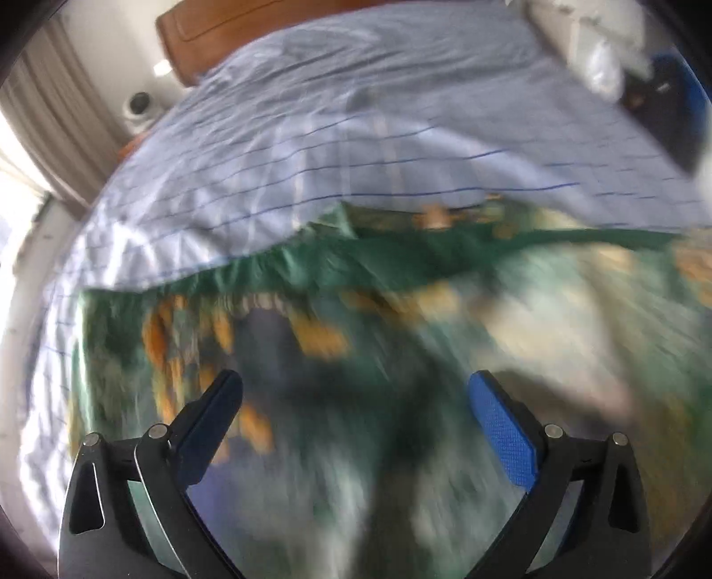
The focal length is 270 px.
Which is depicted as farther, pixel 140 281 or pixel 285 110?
pixel 285 110

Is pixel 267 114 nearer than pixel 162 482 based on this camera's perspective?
No

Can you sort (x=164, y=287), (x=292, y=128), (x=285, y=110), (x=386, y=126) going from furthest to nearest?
(x=285, y=110) > (x=292, y=128) > (x=386, y=126) > (x=164, y=287)

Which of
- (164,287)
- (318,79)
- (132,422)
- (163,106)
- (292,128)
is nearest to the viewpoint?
(132,422)

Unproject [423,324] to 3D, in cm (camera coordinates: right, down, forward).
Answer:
(4.1, 1.7, 15.7)

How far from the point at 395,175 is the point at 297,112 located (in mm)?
274

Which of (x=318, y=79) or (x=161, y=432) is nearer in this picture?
(x=161, y=432)

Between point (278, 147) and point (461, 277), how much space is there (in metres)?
0.31

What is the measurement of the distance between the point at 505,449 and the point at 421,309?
0.10m

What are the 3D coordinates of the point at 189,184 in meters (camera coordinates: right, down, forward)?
(-0.252, -0.170, 0.344)

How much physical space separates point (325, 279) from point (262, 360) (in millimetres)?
67

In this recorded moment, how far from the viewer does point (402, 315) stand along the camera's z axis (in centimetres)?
16.3

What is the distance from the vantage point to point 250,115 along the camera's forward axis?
1.439 feet

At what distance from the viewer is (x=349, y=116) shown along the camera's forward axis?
1.118 feet

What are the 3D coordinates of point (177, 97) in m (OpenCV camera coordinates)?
(-1.141, -1.281, 1.161)

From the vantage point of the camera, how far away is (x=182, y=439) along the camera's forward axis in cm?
6.1

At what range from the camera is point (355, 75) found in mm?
461

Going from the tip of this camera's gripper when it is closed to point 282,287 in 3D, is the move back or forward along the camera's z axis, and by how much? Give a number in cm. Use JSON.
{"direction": "forward", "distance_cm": 5.2}

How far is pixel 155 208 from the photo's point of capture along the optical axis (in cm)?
33.8

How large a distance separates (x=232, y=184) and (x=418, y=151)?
0.23 metres

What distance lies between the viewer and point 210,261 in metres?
0.24

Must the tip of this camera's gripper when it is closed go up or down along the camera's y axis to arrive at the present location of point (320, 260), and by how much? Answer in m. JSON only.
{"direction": "up", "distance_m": 0.058}

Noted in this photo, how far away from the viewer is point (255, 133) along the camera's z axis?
38.3cm

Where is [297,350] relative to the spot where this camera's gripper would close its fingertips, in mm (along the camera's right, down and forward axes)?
(-34, -1, 34)

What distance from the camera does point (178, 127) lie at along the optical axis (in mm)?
536

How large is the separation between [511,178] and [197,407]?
0.31 m

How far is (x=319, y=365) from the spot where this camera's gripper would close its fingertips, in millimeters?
35
